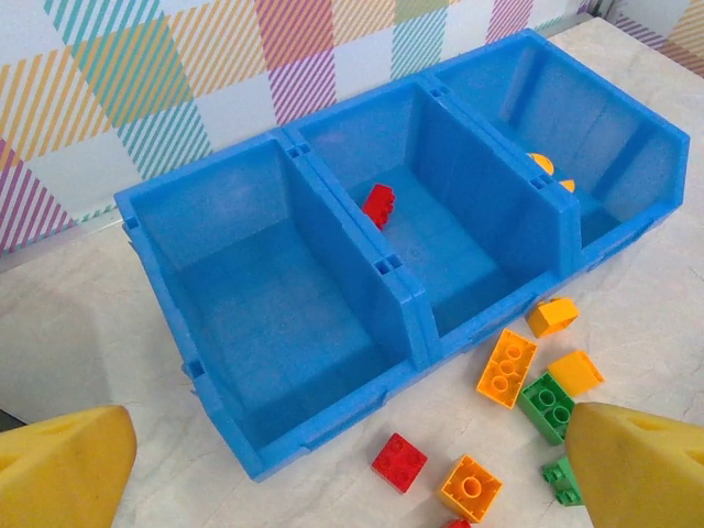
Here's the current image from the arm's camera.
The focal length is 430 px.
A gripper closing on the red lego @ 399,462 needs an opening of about 3 cm.
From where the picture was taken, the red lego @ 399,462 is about 33 cm away.
